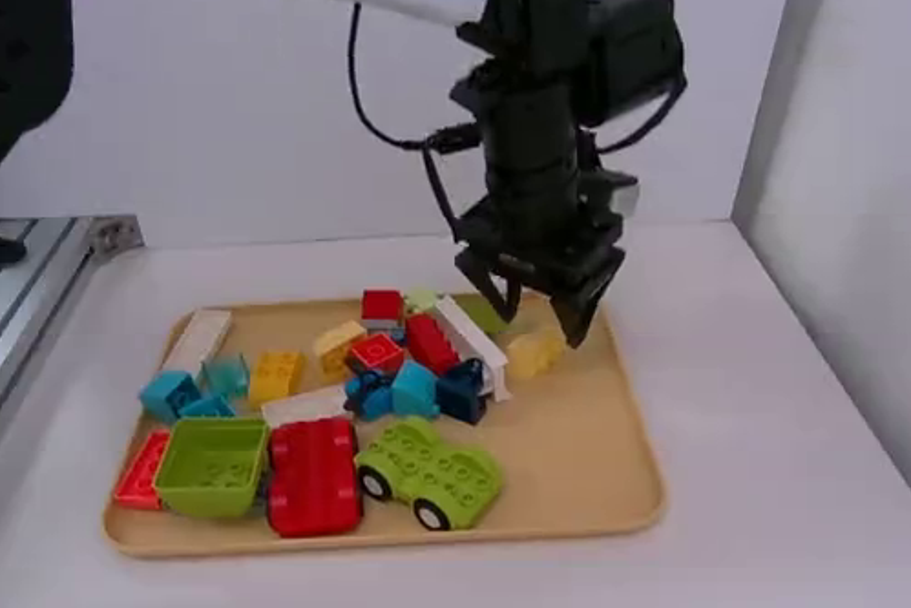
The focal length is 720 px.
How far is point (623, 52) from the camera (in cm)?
40.8
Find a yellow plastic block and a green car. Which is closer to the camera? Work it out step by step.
Yellow plastic block: pixel (278, 369), depth ≈ 56.7 cm
Green car: pixel (448, 482), depth ≈ 47.6 cm
Compare the depths: 47.6 < 56.7
Closer: green car
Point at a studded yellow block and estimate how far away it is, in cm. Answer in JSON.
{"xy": [534, 351], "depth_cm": 57.4}
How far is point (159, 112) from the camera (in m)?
0.658
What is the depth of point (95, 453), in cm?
53.5
